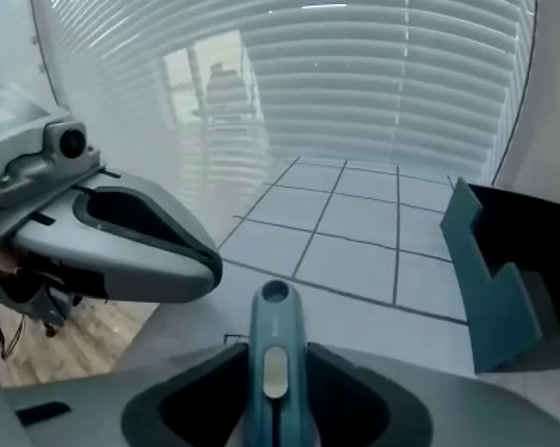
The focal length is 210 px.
How far does the camera sit from the blue utility knife seen at (274, 377), in meters? Tell me briefly.
Answer: 0.084m from the camera.
From where the camera sits, does point (371, 328) lie nearer than point (223, 236)?
Answer: yes
I need to know which is nearer the camera, point (440, 154) or point (87, 240). Tell me briefly.
Answer: It looks like point (87, 240) is nearer.
Please tell me the depth of point (299, 329) as seen from the camera. (in meters) Tell me briefly.
Answer: 0.103m or so.
Can you tell how far point (410, 86) is from the camera, in meters? Tell me briefly.
Answer: 0.231m.
Could you estimate how far point (163, 76) is from the camera, in meters? Tell me briefly.
Answer: Estimated at 0.340m.
How far does point (440, 154) sit from the blue utility knife seen at (274, 377), in meters? Tell me briefly.
Answer: About 0.343m.
